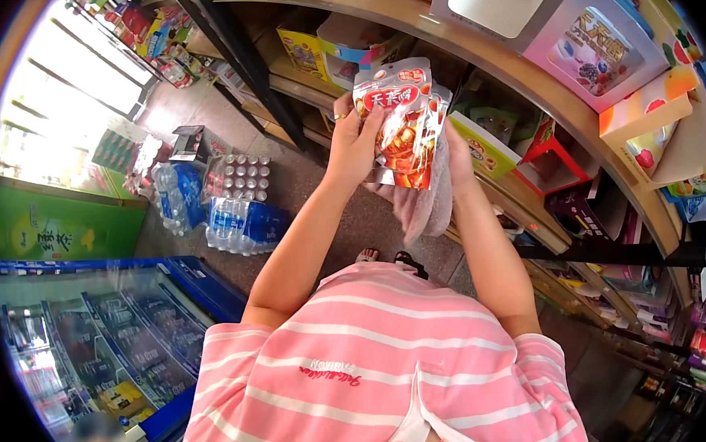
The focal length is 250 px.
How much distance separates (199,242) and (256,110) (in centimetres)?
87.6

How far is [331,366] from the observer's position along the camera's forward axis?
17.1 cm

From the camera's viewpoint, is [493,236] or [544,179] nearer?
[493,236]

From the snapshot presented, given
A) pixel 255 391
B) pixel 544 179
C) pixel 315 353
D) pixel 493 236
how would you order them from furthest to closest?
pixel 544 179 > pixel 493 236 > pixel 315 353 > pixel 255 391

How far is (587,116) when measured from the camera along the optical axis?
14.6cm

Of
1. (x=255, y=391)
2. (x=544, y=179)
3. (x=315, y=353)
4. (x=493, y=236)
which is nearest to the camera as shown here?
(x=255, y=391)

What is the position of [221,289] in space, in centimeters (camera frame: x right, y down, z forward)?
(-70.4, 35.5, 115.1)

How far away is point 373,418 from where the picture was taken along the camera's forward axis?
129mm

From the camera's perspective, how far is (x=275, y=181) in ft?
4.556

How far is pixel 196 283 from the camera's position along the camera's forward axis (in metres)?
1.068

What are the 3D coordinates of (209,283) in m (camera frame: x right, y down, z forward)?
(-0.771, 0.325, 1.139)

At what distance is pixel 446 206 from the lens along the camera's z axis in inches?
11.63

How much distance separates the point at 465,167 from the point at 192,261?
1375mm

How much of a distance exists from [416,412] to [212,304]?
4.027 feet

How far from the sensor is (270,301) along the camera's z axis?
30.1cm

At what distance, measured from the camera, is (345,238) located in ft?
4.272

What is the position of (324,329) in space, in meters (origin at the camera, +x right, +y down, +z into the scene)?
(-0.027, 0.097, 0.208)

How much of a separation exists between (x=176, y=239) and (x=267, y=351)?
1.670 meters

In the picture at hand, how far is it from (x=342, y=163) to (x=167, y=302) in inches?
46.71

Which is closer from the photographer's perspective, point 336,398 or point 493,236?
point 336,398

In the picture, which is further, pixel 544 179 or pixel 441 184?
pixel 544 179

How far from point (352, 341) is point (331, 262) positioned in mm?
1130

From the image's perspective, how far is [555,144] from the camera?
0.924 ft
